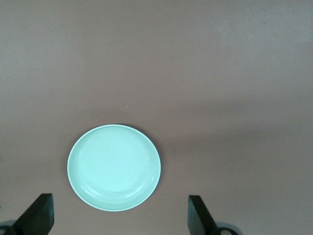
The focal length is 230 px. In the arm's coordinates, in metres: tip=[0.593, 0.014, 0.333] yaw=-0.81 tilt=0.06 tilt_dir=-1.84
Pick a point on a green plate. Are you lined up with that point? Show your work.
Green plate: pixel (113, 167)
Spot straight below the gripper: (126, 118)
Gap right in the image: about -0.031 m
Gap up in the image: about -0.108 m
Image right, in the arm's axes = (cos(yaw), sin(yaw)) = (cos(-0.81), sin(-0.81)) = (0.689, -0.724)
Image up, in the arm's axes = (-sin(yaw), cos(yaw)) = (0.724, 0.689)
Move = gap right * image right + gap up * image up = -0.031 * (0.689, -0.724) + (-0.108) * (0.724, 0.689) = (-0.100, -0.052) m
New position = tip + move = (0.593, 0.014) + (-0.100, -0.052) = (0.493, -0.038) m
Distance to move = sqrt((-0.100)^2 + (-0.052)^2) = 0.113 m
Lined up (within 0.02 m)? 0.113 >= 0.02, so no
